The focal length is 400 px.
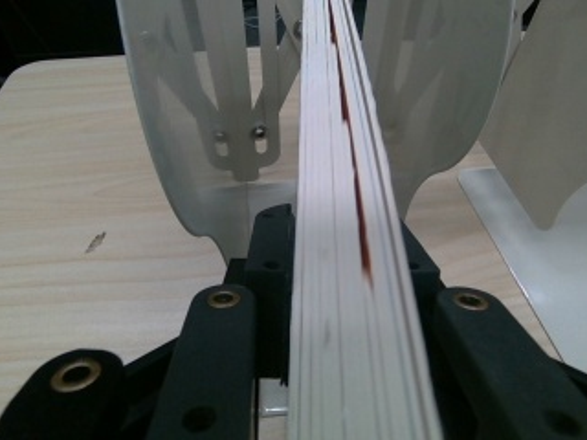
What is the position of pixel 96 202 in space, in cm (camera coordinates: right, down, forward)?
(-11.9, -1.1, 23.9)

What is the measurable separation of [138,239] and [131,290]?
1.30 inches

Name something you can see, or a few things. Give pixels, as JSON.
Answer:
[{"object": "book", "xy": [343, 184]}]

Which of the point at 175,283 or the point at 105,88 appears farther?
the point at 105,88

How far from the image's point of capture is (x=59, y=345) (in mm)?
181

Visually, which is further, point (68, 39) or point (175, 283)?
point (68, 39)

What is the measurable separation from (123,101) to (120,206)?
114mm

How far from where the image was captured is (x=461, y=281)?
20.5 cm

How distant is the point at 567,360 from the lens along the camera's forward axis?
0.579 feet

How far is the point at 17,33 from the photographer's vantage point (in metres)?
1.096

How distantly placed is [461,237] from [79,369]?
20.6cm

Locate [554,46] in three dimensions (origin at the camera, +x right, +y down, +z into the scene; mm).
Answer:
(119, -79, 180)

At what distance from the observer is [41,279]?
20.4cm

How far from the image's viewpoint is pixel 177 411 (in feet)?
0.162

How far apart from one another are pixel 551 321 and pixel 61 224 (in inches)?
10.36

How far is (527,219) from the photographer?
23.1 cm

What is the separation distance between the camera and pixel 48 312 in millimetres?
191

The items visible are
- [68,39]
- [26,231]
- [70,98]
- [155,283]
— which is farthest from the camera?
[68,39]
